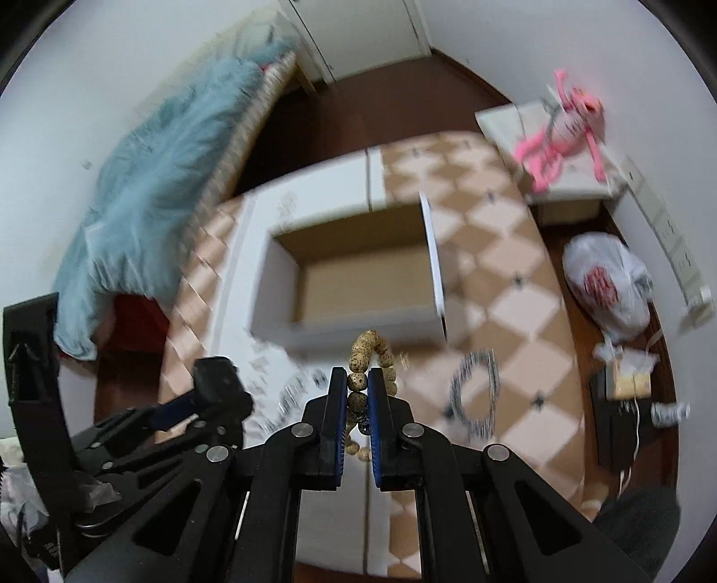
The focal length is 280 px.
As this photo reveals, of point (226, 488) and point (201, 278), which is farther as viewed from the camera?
point (201, 278)

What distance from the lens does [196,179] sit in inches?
21.71

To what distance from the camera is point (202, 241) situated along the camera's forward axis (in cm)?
48.6

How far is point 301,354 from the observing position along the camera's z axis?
302 millimetres

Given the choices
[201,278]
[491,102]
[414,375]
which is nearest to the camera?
[414,375]

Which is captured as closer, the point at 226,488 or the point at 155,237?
the point at 226,488

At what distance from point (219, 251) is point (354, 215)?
297mm

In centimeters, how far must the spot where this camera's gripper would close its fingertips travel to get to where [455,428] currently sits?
14.3

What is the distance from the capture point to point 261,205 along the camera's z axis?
1.485ft

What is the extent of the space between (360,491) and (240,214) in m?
0.483

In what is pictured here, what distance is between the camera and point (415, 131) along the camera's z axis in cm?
110.7

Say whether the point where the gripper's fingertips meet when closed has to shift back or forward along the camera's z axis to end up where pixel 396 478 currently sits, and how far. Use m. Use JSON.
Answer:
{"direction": "back", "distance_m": 0.067}

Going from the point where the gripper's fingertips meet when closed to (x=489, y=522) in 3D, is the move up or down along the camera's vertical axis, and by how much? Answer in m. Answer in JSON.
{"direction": "down", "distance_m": 0.016}

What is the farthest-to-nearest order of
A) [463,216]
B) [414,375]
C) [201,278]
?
[201,278] → [463,216] → [414,375]

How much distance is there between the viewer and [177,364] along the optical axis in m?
0.374

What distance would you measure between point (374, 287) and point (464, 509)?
26.6cm

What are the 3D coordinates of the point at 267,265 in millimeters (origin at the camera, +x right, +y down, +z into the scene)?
(-96, -44, 290)

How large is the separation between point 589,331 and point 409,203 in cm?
65.1

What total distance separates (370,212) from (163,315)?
54.7 centimetres

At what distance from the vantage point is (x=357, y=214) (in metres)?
0.269

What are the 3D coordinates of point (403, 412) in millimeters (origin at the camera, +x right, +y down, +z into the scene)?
(16, 37, 89)

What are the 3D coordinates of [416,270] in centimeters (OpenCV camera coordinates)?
(6.5, -3.7, 29.2)

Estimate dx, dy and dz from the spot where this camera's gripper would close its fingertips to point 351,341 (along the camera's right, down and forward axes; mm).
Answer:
(-6, -2, 136)

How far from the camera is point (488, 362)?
9.03 inches

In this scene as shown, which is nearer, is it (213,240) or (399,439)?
(399,439)

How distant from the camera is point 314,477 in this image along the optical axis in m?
0.063

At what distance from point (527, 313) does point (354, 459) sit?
219mm
